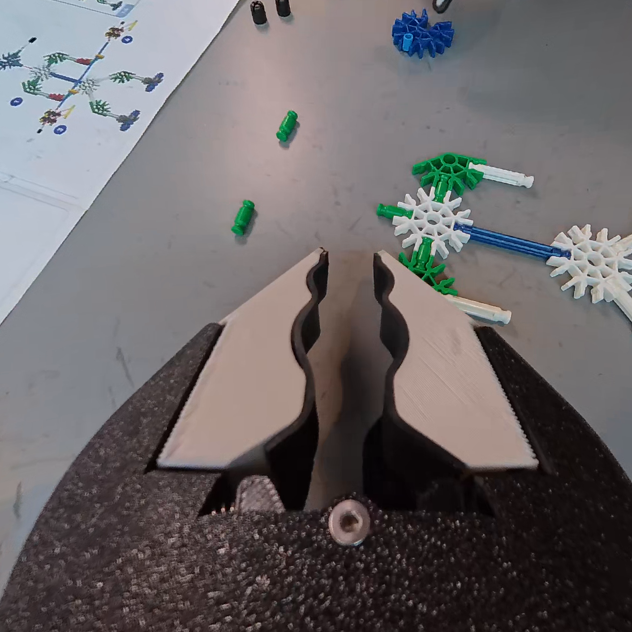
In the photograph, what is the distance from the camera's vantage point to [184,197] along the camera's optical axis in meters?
0.192

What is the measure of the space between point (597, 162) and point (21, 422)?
297mm

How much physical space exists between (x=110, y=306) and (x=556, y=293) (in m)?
0.206

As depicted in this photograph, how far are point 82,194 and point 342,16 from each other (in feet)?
0.634

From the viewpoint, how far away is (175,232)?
187 millimetres

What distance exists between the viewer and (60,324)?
177 mm

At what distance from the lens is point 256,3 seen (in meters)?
0.221

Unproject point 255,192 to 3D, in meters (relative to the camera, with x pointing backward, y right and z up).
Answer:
(-0.189, -0.030, 0.066)

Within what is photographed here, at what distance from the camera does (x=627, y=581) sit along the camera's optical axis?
48 millimetres

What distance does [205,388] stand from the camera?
0.270 feet

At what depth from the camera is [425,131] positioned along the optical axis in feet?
0.622

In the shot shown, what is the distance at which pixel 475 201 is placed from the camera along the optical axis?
17.3 centimetres

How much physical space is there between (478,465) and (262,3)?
0.282m

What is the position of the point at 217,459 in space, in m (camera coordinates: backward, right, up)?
(-0.069, -0.017, -0.025)

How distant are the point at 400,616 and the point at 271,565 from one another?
0.056ft

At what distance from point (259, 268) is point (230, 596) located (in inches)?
5.53

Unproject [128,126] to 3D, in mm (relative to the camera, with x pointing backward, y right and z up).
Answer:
(-211, -104, 109)

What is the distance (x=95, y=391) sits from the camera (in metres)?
0.166
